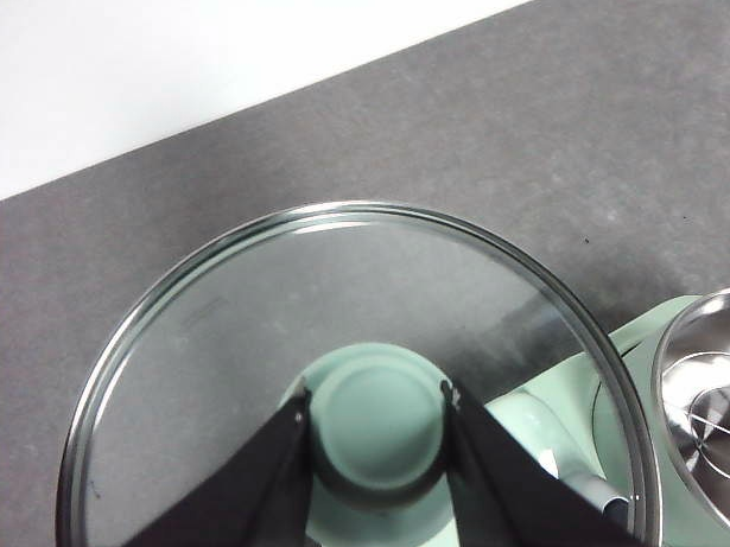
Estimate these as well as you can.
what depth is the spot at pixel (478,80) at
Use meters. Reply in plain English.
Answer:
Measured from the camera, the spot at pixel (478,80) is 0.586 meters away.
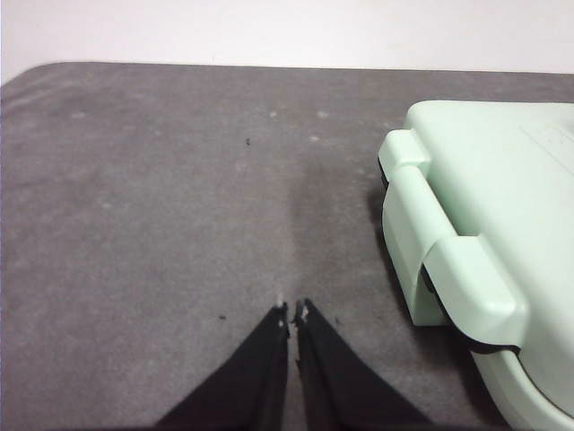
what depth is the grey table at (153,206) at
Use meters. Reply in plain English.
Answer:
Measured from the camera, the grey table at (153,206) is 0.351 meters away.
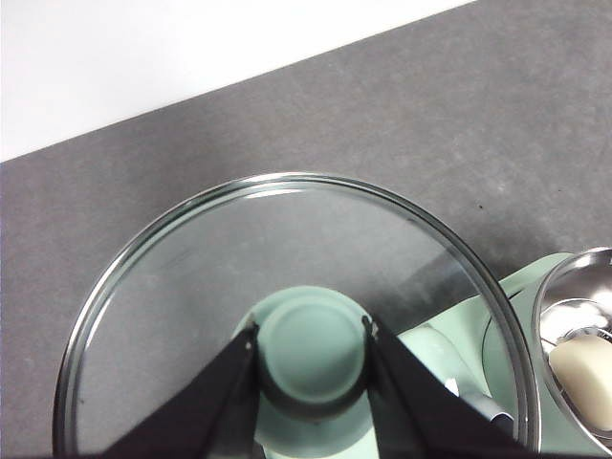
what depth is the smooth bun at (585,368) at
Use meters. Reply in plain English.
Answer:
Measured from the camera, the smooth bun at (585,368) is 0.306 meters away.
